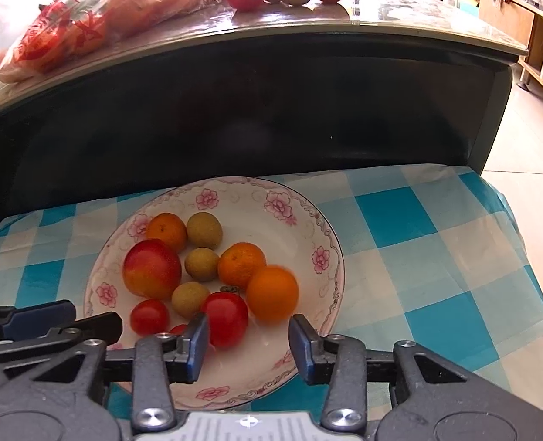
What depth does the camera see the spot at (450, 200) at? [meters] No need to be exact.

0.26

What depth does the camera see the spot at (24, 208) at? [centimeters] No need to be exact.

31

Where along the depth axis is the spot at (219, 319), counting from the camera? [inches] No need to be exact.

7

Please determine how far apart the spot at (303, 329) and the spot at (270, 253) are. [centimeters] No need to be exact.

13

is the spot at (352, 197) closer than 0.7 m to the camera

yes

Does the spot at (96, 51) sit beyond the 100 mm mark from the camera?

yes

